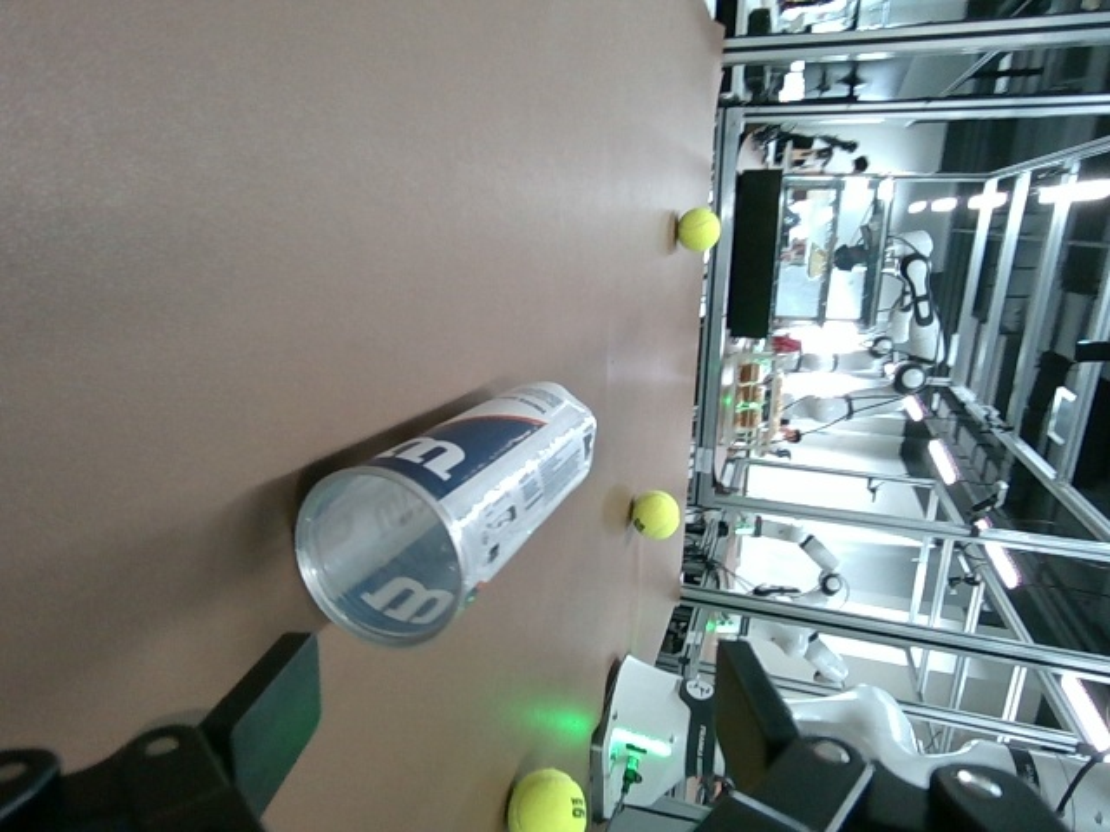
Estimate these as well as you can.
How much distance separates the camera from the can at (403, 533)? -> 0.272 metres from the camera.
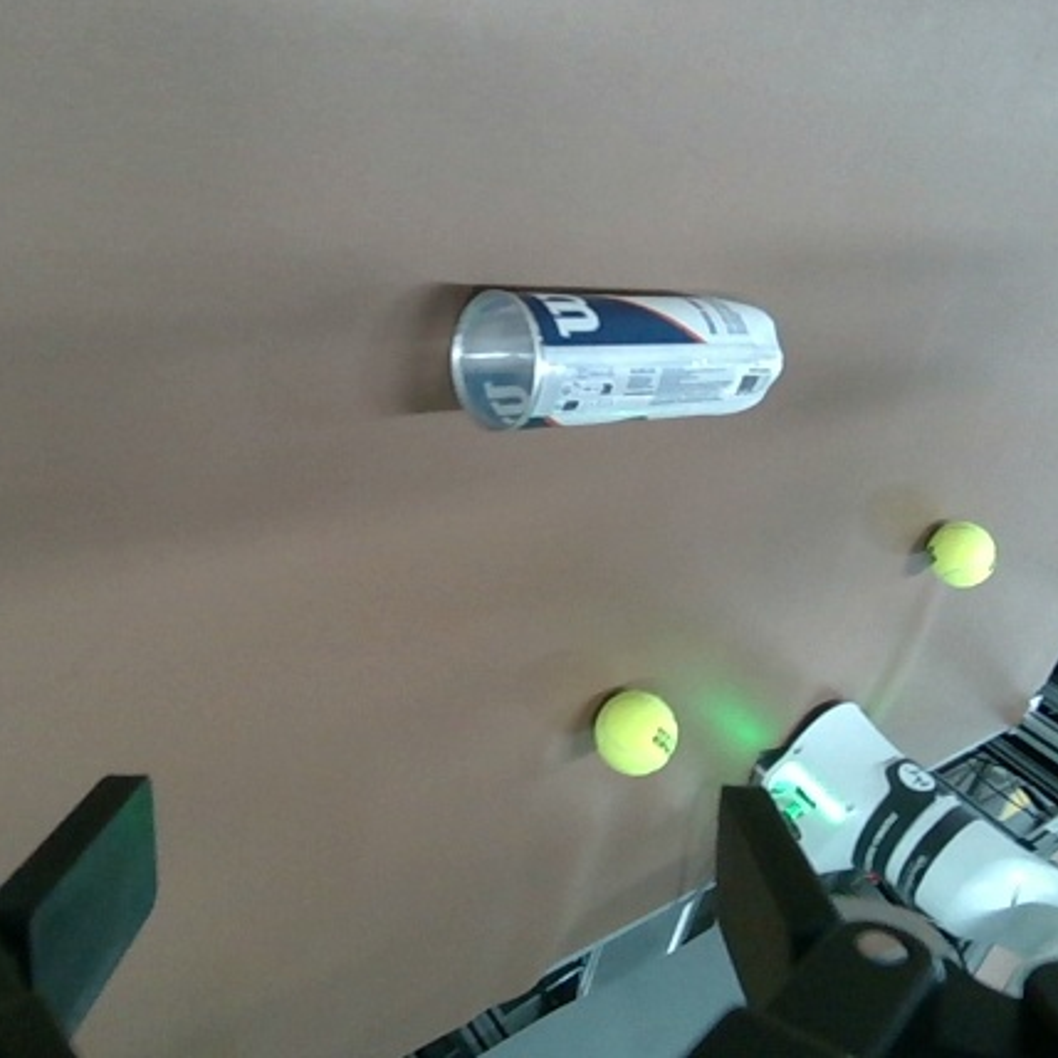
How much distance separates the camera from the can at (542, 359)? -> 0.492 metres from the camera.
